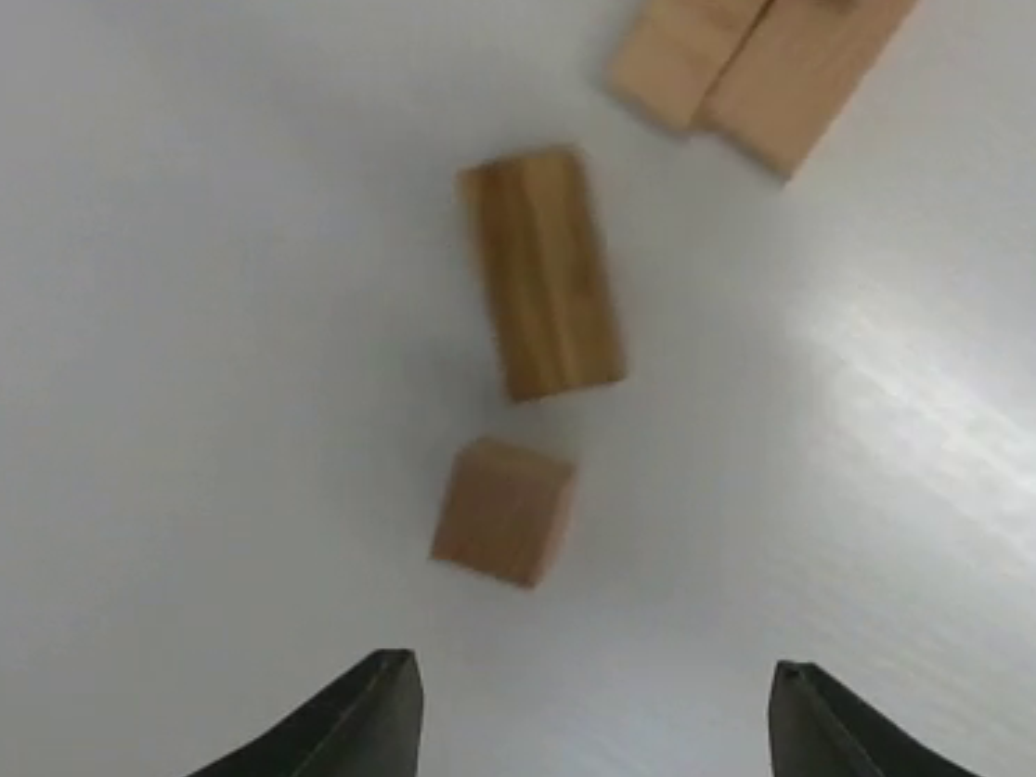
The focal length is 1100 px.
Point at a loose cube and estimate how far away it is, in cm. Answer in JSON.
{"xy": [505, 513], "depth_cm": 28.1}
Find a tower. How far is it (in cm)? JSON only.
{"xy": [803, 1], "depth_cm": 24.9}
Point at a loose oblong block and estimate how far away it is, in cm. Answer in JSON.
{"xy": [541, 271], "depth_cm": 26.8}
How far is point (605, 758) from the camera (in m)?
0.320
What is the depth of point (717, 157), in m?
0.285
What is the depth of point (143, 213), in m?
0.306
